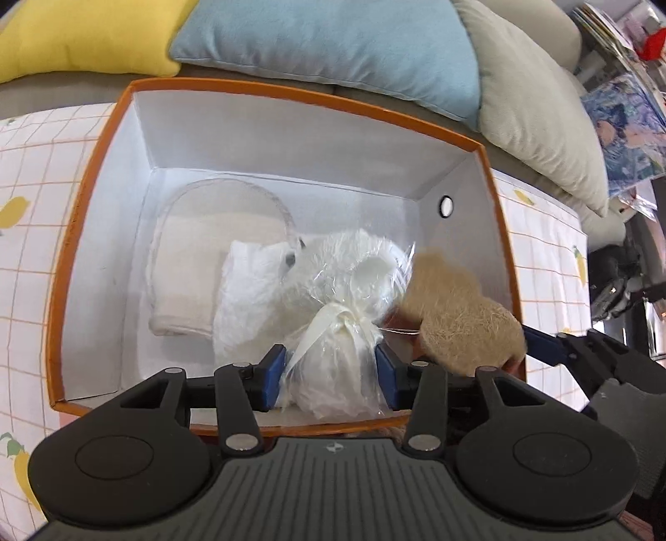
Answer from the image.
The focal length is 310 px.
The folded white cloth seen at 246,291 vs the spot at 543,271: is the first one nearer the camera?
Yes.
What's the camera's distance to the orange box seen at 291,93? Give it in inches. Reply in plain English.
Roughly 7.3 inches from the viewpoint.
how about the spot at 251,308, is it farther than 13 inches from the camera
No.
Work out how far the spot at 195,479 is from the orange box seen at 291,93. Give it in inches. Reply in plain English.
Around 8.5 inches, point to point.
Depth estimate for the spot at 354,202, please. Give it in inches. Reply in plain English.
The depth is 12.0 inches.
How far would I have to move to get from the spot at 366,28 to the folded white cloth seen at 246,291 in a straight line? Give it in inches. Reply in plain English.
Roughly 12.6 inches.
